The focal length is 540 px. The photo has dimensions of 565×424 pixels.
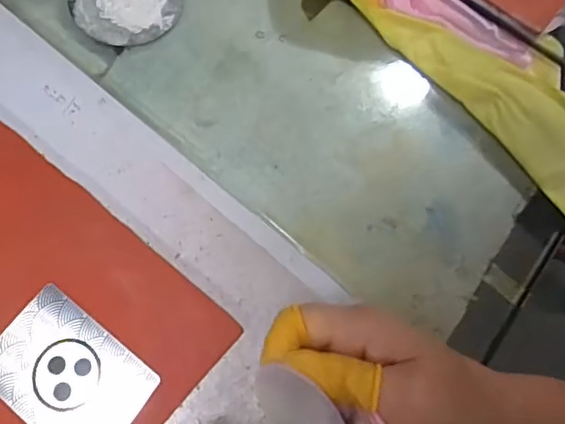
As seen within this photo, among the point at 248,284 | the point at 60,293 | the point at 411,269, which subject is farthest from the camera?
the point at 411,269

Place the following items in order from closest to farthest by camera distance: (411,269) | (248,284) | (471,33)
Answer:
(248,284)
(411,269)
(471,33)

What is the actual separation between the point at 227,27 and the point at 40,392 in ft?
0.919

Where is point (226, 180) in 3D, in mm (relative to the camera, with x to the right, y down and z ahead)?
(-39, -22, 366)

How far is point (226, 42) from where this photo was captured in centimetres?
40.0

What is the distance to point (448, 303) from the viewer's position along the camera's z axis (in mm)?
377

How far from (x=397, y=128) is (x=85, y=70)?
230mm

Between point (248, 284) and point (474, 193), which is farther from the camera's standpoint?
point (474, 193)

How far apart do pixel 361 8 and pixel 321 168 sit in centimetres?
12.9

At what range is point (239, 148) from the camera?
37.7 cm

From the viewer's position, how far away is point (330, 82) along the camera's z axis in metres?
0.410

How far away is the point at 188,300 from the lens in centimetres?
33.2

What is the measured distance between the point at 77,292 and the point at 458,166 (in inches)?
10.85

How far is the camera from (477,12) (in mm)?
418

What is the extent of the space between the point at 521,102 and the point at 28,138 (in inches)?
13.79

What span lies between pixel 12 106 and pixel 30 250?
0.106 m

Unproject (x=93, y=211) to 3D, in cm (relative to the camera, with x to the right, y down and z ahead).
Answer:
(-12.2, 0.0, 33.8)

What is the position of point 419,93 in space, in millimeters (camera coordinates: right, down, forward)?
(99, -88, 410)

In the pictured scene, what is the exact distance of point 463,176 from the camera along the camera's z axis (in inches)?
16.05

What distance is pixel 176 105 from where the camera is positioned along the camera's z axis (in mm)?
379

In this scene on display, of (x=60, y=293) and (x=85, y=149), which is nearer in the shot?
(x=60, y=293)

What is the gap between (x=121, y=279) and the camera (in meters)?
0.327

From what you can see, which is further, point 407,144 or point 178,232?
point 407,144
